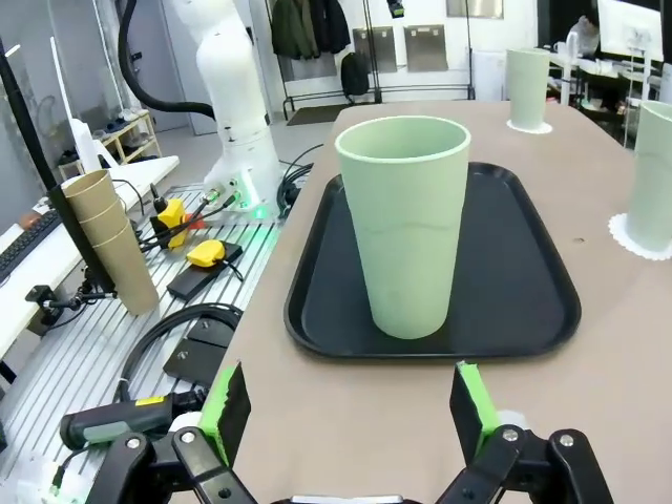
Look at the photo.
The estimated width of the cup is 7.5 cm.
The camera is separated from the cup by 23.0 cm.
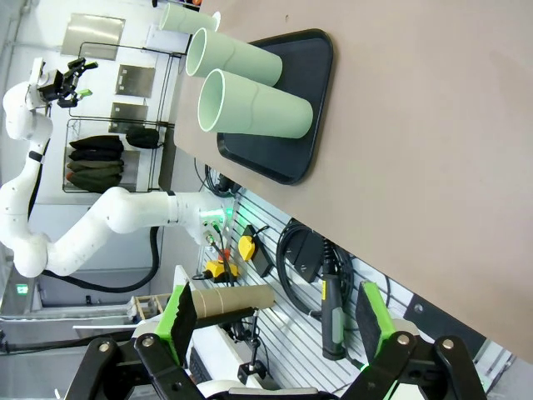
The estimated width of the tray cups is 7.5 cm.
The camera is separated from the tray cups by 37.9 cm.
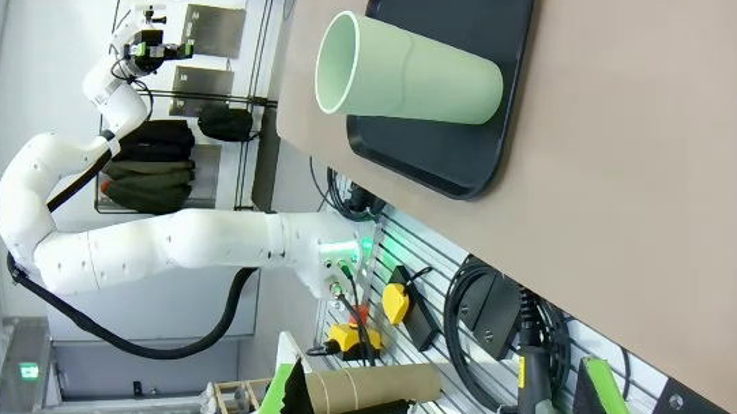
The estimated width of the tray cup is 7.6 cm.
The camera is separated from the tray cup by 38.4 cm.
